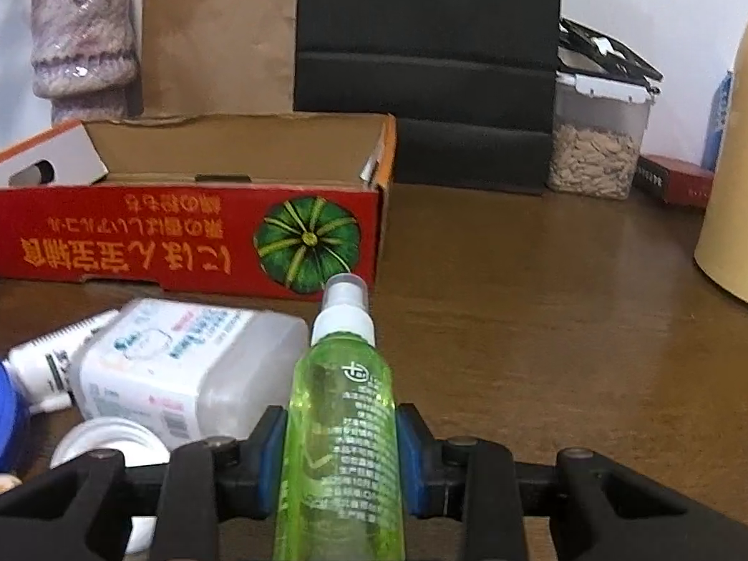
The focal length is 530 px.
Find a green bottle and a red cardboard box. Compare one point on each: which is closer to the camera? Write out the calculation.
Green bottle: at (341, 509), depth ≈ 10.3 cm
Red cardboard box: at (217, 203), depth ≈ 28.2 cm
Comparison: 10.3 < 28.2
Closer to the camera: green bottle
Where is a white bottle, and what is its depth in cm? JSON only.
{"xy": [186, 371], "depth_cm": 18.2}
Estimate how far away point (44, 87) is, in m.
0.514
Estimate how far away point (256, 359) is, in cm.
18.7
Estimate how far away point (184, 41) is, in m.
0.534
